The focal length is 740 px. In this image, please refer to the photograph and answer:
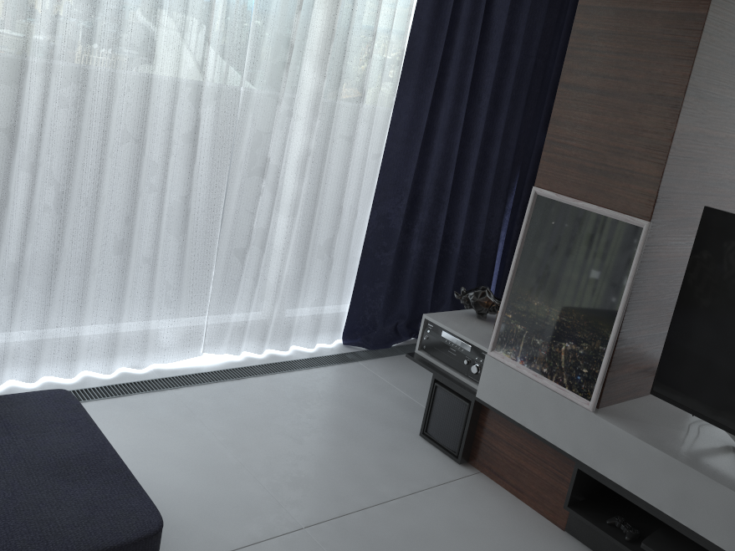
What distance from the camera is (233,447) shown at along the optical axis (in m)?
2.95

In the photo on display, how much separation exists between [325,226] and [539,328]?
1.40 meters

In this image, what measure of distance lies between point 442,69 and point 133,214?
6.12 feet

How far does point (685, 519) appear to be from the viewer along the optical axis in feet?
7.97

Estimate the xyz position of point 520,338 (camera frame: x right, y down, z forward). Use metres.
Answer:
(0.60, 0.24, 2.91)

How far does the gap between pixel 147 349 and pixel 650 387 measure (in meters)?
2.16

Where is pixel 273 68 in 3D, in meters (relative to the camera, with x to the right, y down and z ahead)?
(-0.43, -0.94, 3.31)

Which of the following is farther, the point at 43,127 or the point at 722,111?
the point at 43,127

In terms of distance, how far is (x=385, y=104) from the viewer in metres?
3.82

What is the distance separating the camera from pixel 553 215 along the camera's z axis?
2796mm

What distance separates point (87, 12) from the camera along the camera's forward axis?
270 centimetres

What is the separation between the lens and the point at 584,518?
2.71m

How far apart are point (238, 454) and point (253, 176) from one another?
49.9 inches

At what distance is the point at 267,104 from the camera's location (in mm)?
3352

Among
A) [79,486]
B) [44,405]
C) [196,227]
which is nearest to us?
[79,486]

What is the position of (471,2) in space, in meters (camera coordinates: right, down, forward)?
(0.56, -1.48, 3.92)

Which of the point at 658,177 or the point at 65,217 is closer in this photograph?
the point at 658,177

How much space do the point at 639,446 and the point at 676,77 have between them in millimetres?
1237

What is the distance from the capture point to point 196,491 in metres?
2.63

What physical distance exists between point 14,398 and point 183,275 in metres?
1.08

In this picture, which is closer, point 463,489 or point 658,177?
point 658,177

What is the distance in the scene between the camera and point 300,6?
3.22 meters

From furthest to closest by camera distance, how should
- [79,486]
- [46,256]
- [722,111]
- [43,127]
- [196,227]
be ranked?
[196,227], [46,256], [43,127], [722,111], [79,486]
